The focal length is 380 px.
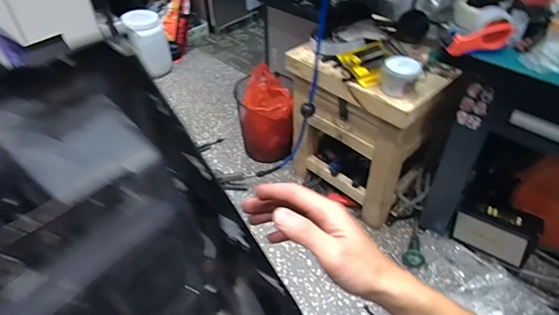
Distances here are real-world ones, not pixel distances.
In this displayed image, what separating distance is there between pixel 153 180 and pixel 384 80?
961 mm

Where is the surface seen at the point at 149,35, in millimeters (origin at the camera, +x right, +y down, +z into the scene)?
(-719, -673, 2123)

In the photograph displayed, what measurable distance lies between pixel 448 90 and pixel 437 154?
336 mm

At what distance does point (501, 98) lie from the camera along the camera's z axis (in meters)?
1.086

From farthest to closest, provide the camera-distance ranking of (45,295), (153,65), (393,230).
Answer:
(153,65)
(393,230)
(45,295)

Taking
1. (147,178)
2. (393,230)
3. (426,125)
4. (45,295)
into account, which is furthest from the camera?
(393,230)

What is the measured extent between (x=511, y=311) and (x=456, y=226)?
331mm

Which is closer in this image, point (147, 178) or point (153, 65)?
point (147, 178)

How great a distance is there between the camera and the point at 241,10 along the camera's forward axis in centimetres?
257.2

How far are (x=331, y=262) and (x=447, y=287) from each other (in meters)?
1.229

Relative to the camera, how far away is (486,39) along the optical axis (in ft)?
3.340

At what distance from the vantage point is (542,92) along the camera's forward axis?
1.012 meters

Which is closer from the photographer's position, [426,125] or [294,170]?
[426,125]

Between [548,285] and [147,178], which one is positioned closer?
[147,178]

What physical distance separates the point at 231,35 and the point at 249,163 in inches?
47.06

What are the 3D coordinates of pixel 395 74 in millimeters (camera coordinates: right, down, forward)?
(328, -236, 1089)

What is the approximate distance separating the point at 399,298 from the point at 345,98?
0.962m

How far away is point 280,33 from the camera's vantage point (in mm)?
1664

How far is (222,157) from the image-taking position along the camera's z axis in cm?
182.5

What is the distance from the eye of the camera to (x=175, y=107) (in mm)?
2119

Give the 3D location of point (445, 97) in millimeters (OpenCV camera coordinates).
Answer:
(498, -180, 1154)

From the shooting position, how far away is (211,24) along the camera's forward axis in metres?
2.501

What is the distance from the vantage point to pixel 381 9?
1.674 m
